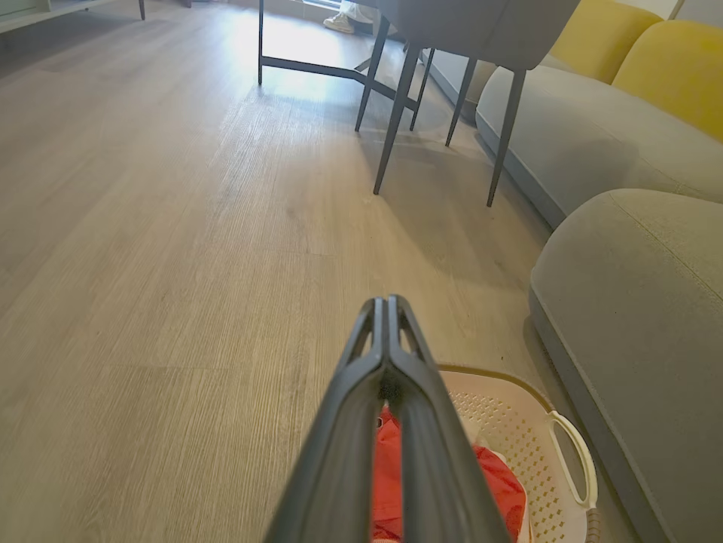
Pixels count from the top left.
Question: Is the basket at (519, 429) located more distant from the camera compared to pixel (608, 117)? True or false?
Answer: False.

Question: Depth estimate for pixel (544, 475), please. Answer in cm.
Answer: 44.8

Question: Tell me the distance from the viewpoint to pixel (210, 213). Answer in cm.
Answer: 92.3

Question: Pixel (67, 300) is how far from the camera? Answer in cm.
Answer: 67.9

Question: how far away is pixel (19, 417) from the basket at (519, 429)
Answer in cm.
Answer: 68.0

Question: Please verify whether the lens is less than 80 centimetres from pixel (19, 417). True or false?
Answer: True.

